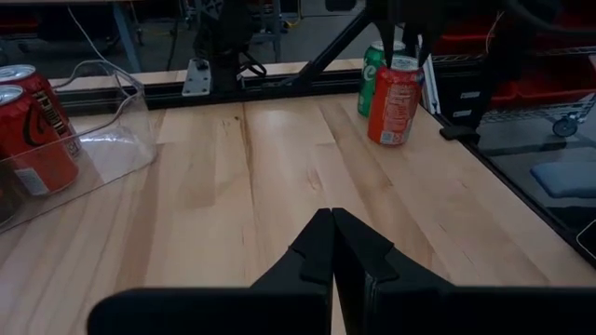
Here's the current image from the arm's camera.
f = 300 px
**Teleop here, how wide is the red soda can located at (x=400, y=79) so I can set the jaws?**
The real-world width of the red soda can located at (x=400, y=79) is close to 6.0 cm.

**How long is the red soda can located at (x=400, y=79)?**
Measured along its longest side, the red soda can located at (x=400, y=79) is about 12.5 cm.

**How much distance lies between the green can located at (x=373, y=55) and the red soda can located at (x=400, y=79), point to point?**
A straight line from the green can located at (x=373, y=55) to the red soda can located at (x=400, y=79) would be 9.4 cm long.

